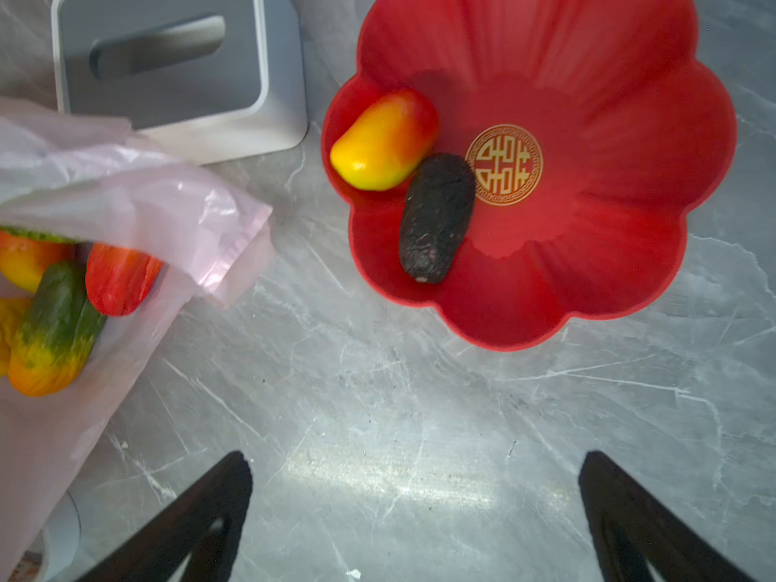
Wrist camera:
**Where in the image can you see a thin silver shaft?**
No thin silver shaft in view, so I can't say.

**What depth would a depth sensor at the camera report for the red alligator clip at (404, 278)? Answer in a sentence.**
I can't find the red alligator clip in this picture.

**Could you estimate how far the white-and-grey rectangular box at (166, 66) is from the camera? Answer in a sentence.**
The picture puts the white-and-grey rectangular box at (166, 66) at a depth of 24.3 cm.

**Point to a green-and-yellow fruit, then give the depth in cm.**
(58, 328), 28.5 cm

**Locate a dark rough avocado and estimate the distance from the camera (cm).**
(435, 216), 20.9 cm

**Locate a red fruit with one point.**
(118, 279)

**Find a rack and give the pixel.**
There isn't a rack in this view.

